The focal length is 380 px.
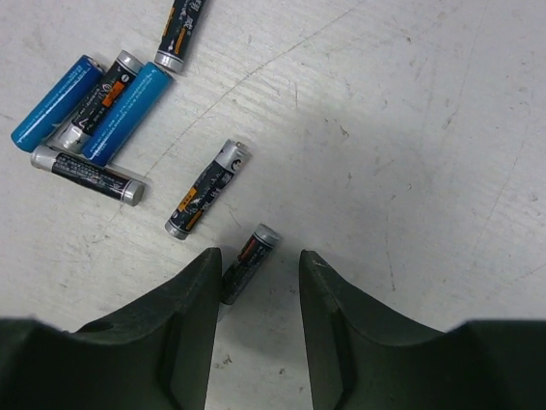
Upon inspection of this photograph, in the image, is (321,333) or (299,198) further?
(299,198)

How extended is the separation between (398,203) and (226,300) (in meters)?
0.077

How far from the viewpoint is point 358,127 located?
0.467 feet

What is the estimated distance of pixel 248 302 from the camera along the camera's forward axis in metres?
0.155

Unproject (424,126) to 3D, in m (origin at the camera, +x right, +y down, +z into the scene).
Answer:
(0.056, -0.029, 0.141)

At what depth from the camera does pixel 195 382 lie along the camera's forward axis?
3.84 inches

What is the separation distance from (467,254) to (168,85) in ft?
0.429

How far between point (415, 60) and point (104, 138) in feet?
0.382

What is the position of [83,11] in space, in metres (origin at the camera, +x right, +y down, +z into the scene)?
(-0.071, -0.073, 0.140)

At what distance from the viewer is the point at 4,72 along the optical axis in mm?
145

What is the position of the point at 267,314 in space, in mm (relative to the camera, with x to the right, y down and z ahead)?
(-2, 45, 155)

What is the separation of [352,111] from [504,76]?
0.180 feet

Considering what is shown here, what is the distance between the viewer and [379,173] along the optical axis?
0.145 m

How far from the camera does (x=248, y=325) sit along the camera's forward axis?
15.6 centimetres

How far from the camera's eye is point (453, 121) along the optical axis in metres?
0.140

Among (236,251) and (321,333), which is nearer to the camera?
(321,333)

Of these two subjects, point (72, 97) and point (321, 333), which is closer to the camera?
point (321, 333)

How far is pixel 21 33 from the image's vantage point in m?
0.143

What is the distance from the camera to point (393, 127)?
142 millimetres

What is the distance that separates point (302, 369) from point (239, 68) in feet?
0.406
